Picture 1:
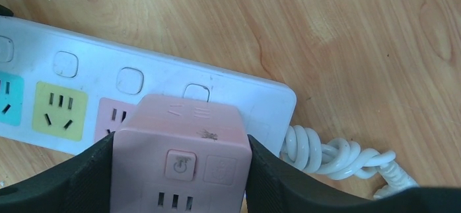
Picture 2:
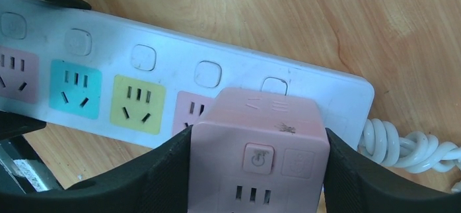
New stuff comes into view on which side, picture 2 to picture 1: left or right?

right

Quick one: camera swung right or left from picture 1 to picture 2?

left

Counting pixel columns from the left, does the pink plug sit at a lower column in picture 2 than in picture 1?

no

